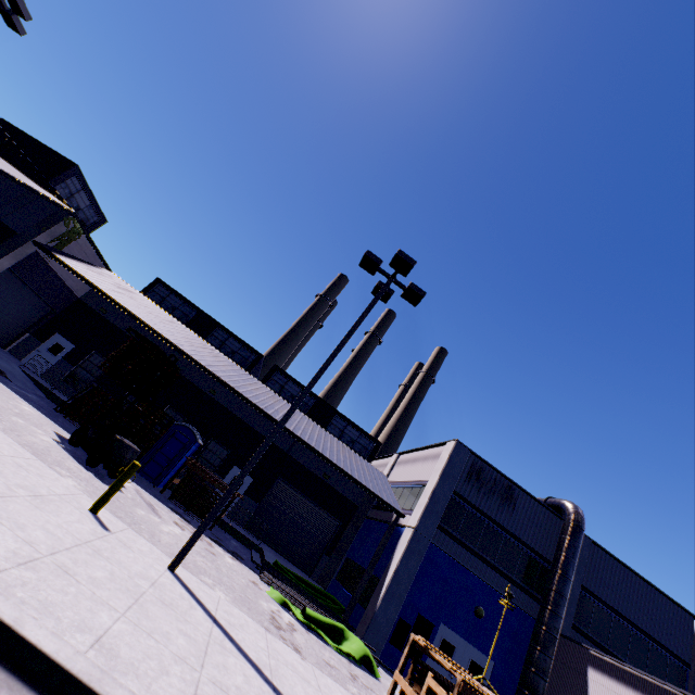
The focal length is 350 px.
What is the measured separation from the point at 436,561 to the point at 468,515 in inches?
112

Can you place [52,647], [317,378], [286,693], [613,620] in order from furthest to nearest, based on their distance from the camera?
1. [613,620]
2. [317,378]
3. [286,693]
4. [52,647]

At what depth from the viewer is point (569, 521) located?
17812 millimetres

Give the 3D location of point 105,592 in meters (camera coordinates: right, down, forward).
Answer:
(-3.38, 3.43, 4.87)

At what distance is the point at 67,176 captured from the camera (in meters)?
20.9

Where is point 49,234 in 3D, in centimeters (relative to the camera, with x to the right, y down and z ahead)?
(-1595, -607, 1859)

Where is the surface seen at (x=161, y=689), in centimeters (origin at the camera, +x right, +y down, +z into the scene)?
(-206, 379, 385)

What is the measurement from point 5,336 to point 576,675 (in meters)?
33.8

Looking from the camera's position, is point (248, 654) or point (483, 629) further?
point (483, 629)

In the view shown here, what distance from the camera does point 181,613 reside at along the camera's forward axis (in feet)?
19.3

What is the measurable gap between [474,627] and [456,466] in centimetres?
689

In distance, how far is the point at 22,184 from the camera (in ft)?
52.5

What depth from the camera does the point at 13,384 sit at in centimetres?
1533

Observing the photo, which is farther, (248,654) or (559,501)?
(559,501)

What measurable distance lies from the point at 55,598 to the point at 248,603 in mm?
6909

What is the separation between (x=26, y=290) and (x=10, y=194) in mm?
5116

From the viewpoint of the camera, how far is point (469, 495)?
58.8 feet

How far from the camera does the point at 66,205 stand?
19.3m

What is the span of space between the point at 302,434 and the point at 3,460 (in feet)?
43.0

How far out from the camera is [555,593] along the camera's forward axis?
16.1 m

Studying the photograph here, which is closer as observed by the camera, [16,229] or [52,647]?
[52,647]

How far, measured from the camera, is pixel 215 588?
8.84m

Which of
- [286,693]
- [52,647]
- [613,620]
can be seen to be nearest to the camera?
[52,647]
